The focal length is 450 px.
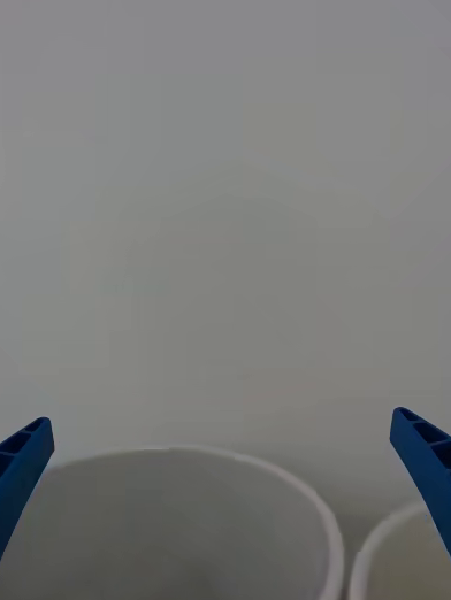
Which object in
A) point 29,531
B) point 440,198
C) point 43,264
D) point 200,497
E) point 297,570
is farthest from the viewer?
point 43,264

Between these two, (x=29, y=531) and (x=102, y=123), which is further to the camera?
(x=102, y=123)

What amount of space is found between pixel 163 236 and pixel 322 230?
130 millimetres

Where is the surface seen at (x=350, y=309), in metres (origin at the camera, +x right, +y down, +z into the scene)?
(0.097, 0.008, 0.351)

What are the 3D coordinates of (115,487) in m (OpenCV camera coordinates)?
(-0.076, 0.130, 0.310)

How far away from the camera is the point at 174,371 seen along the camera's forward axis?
0.384m

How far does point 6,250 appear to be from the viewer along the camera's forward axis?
1.358ft

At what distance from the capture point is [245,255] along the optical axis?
366 mm

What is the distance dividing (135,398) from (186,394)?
0.047 metres

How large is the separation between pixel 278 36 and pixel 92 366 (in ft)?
1.032

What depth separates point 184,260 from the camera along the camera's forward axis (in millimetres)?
377

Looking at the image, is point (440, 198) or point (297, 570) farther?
point (440, 198)

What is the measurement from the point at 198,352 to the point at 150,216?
0.396 feet

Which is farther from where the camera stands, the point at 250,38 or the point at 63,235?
the point at 63,235

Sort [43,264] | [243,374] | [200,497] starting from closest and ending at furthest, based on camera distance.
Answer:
1. [200,497]
2. [243,374]
3. [43,264]

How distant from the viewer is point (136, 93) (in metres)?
0.371

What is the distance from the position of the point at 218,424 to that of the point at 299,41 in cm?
31.5

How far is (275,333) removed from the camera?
0.364 metres

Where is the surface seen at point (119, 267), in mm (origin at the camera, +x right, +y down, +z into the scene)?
(-91, -28, 387)

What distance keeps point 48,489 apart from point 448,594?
0.791 feet

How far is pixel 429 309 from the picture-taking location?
339 mm

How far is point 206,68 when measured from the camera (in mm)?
358

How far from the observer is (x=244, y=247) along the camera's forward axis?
36.5 cm
